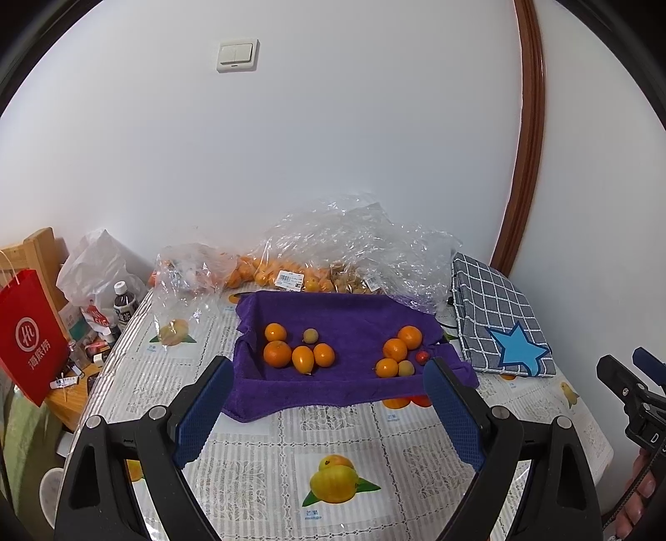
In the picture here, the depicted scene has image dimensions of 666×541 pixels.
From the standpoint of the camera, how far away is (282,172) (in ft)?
1.740

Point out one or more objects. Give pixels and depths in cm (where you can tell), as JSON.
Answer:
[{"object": "small red fruit", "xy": [423, 356]}, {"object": "purple towel", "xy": [346, 308], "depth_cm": 49.0}, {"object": "red paper bag", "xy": [31, 333]}]

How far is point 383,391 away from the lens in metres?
0.324

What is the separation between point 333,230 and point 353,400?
1.227 ft

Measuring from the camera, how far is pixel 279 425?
283 millimetres

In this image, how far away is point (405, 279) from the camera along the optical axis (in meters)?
0.524

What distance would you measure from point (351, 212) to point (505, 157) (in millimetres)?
521

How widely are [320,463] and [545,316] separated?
701 millimetres

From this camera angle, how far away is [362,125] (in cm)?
49.5

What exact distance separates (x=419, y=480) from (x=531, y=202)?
0.780 meters

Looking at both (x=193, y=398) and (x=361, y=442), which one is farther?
(x=361, y=442)

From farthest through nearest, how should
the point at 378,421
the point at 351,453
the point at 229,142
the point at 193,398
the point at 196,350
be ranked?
the point at 229,142, the point at 196,350, the point at 378,421, the point at 351,453, the point at 193,398

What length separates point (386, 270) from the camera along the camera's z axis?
53.0 centimetres

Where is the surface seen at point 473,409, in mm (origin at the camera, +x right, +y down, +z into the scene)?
(48, 41, 69)

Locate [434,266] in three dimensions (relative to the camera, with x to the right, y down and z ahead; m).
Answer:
(0.216, -0.045, 0.492)

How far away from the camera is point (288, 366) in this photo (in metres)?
0.363

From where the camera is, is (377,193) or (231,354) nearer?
(231,354)

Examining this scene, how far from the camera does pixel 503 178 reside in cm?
58.7
